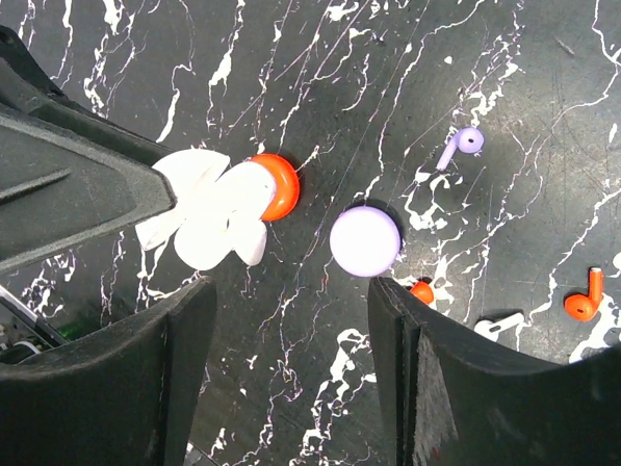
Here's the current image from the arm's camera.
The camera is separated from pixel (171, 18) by 33.1 centimeters.
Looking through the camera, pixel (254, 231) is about 15.2 centimeters away.
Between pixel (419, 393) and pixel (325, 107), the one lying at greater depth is pixel (325, 107).
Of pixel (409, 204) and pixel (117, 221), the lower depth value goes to pixel (117, 221).
